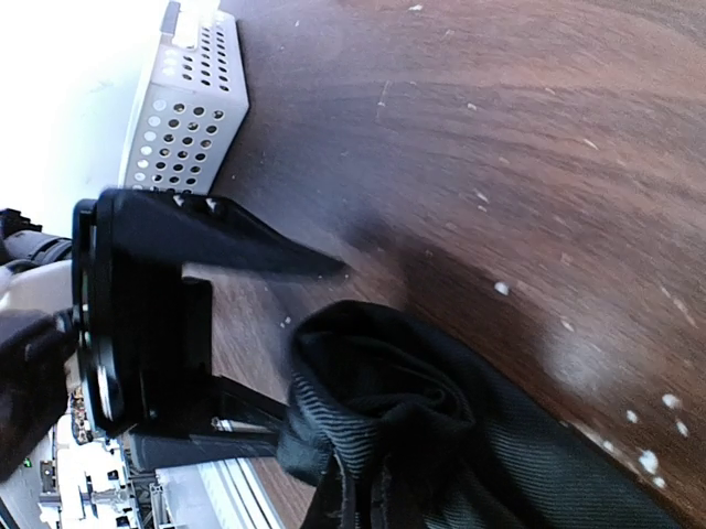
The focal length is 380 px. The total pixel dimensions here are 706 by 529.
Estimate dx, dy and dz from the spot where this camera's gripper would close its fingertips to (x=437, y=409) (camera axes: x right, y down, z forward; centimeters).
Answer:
(2.0, -1.5, 0.2)

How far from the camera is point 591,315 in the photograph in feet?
0.25

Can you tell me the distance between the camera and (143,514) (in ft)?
7.50

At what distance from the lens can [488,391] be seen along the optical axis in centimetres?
9.2

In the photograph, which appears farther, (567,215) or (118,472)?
(118,472)

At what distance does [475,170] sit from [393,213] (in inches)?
1.47

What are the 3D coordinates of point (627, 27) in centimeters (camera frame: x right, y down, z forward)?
(7.0, -6.1, 6.7)

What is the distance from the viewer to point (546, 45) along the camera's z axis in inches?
3.40

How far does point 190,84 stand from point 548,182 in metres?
0.24

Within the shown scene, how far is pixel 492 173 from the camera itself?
0.335 ft

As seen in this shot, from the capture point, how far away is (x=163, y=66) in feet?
0.71

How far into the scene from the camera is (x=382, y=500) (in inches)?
2.70

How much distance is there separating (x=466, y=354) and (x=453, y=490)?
1.56 inches

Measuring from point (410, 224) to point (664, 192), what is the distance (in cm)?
8.1

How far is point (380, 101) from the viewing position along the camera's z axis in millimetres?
144

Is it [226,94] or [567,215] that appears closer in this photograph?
[567,215]

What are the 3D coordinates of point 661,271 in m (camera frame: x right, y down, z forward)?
(0.067, 0.002, 0.064)

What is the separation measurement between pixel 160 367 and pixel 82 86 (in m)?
0.57

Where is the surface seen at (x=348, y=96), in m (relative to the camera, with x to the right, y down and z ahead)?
(-0.005, -0.077, 0.162)

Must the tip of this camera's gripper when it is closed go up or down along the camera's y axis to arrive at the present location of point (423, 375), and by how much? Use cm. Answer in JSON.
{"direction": "up", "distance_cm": 2.2}

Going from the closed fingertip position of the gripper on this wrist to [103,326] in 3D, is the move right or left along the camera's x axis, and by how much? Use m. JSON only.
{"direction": "left", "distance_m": 0.095}

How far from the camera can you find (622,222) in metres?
0.07

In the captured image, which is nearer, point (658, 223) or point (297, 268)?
point (658, 223)

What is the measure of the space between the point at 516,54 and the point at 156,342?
6.76 inches

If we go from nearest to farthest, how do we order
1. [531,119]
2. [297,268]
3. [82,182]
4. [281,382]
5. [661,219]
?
[661,219], [531,119], [297,268], [281,382], [82,182]

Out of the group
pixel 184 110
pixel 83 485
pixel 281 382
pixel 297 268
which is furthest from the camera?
pixel 83 485

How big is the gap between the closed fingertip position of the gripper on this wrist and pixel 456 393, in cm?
3.1
